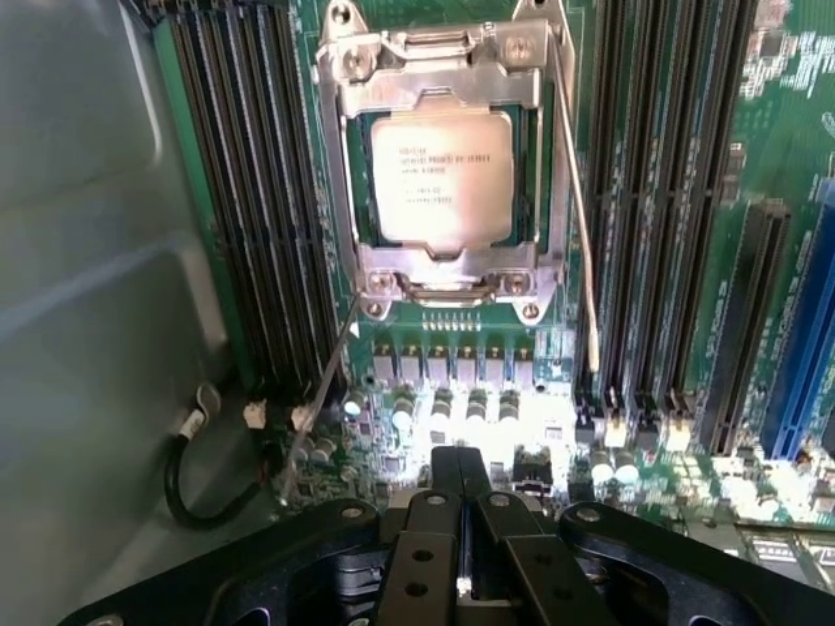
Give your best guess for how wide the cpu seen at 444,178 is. Edge to edge, the cpu seen at 444,178 spans 4.4 centimeters.
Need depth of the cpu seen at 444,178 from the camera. The distance between the lens and the cpu seen at 444,178 is 15.9 centimeters.
